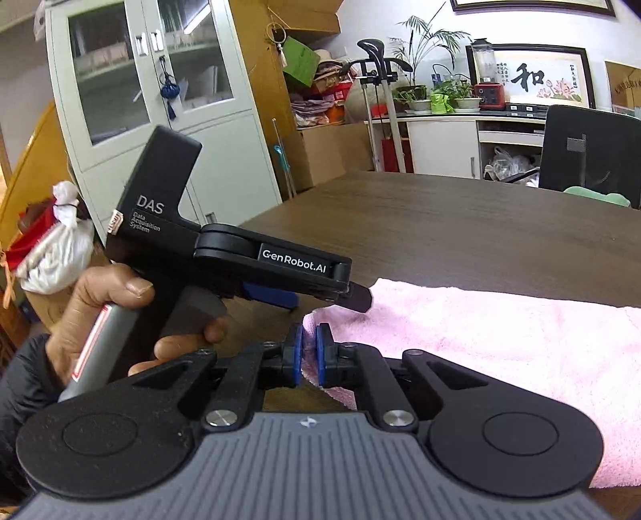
**Looking at this photo, what's the depth of the spot at <172, 404>? Tell me briefly.**
Estimated at 5.6 centimetres.

**what is distance of the spot at <464, 298> to the camera
Tell me briefly.**
It's roughly 23.4 centimetres from the lens.

**Where along the depth axis is the spot at <263, 148>, counting from the camera? Tell me briefly.**
Estimated at 128.0 centimetres.

**The spot at <186, 206> and the spot at <408, 222>: which one is nearer to the camera? Tell me briefly.**
The spot at <408, 222>, it seems.

**how far the spot at <464, 298> from the spot at <186, 206>
Tell me briefly.**
Around 112.1 centimetres.

**What's the z-distance of the spot at <328, 23> from the camera? Tell me briefly.**
Roughly 178.7 centimetres.

**So how far is the spot at <408, 222> from the spot at <263, 148>? Tell me briefly.**
Estimated: 104.6 centimetres.

**i need the depth for the spot at <509, 57>
Tell me briefly.**
Maybe 118.9 centimetres.

